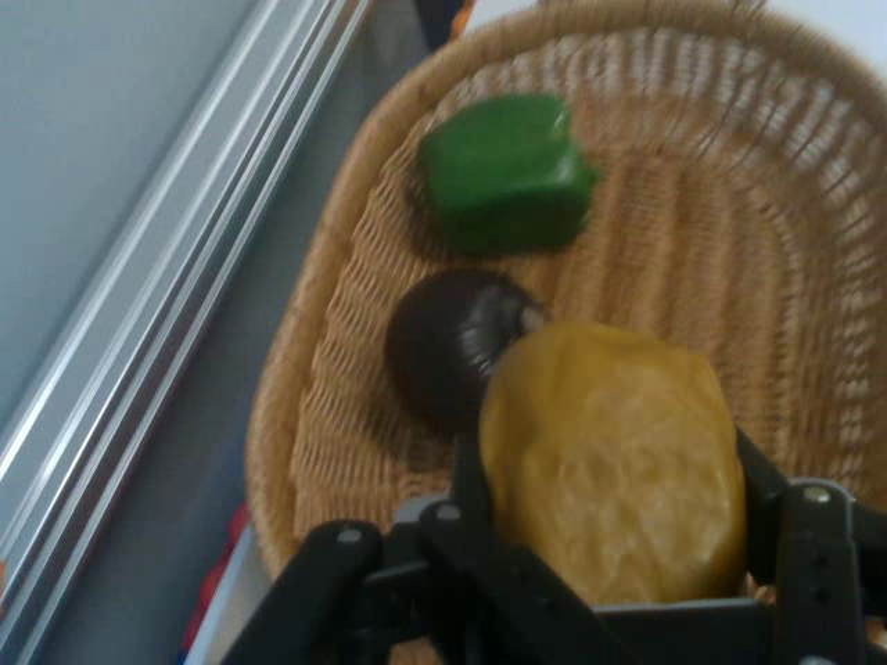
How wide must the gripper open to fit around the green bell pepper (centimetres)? 8.3 cm or so.
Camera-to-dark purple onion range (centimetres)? 34.7 cm, roughly.
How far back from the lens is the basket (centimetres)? Close to 41.2 cm.
